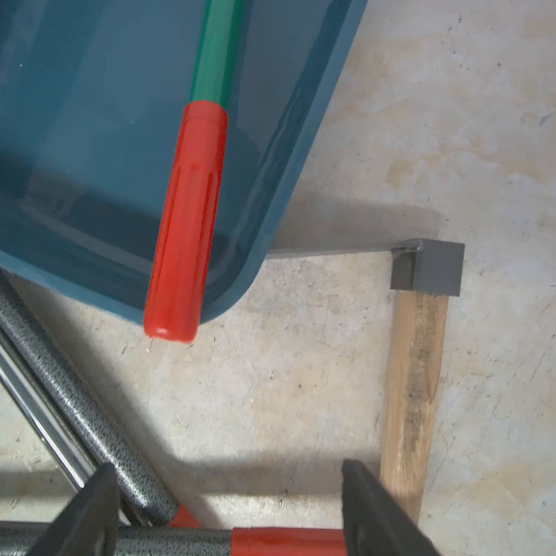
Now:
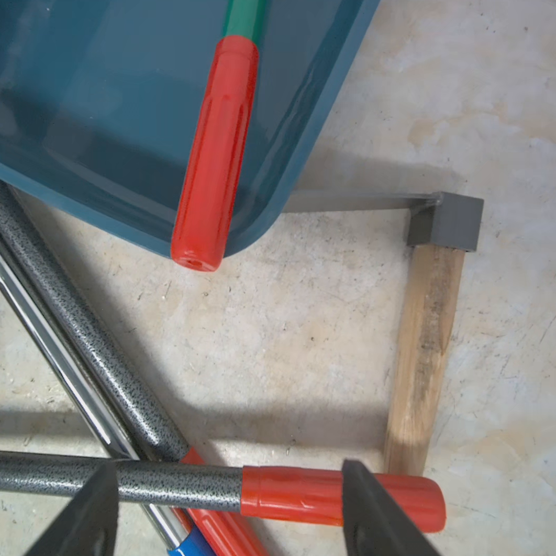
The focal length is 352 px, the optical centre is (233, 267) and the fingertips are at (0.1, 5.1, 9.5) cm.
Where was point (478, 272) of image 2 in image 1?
[464, 311]
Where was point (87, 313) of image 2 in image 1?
[69, 374]
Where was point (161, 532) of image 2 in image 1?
out of view
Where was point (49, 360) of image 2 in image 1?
[32, 422]
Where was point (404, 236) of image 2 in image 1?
[388, 279]
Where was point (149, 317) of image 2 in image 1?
[135, 370]
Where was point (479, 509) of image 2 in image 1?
[478, 555]
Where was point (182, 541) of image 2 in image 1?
out of view
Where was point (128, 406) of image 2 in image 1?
[114, 468]
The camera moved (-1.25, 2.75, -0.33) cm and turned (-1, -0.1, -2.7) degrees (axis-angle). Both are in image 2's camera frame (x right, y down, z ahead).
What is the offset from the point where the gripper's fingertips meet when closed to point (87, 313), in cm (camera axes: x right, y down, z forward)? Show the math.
In image 1: (69, 374)
Lens distortion: small, but non-square pixels can throw off triangulation
Depth by eye: about 23.6 cm
Right of the camera: about -9.8 cm
Down from the camera: about 2.9 cm
Offset = (right, down, depth) - fingertips = (-9.8, 2.9, 23.6) - (0.1, 5.1, 9.5) = (-9.9, -2.2, 14.1) cm
Between the fingers? no
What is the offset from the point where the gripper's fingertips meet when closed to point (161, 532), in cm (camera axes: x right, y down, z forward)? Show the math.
In image 1: out of view, so can't triangulate
Depth by eye: about 23.2 cm
Right of the camera: about -4.7 cm
Down from the camera: about 16.2 cm
Offset = (right, down, depth) - fingertips = (-4.7, 16.2, 23.2) - (0.1, 5.1, 9.5) = (-4.8, 11.1, 13.7) cm
Between the fingers? no
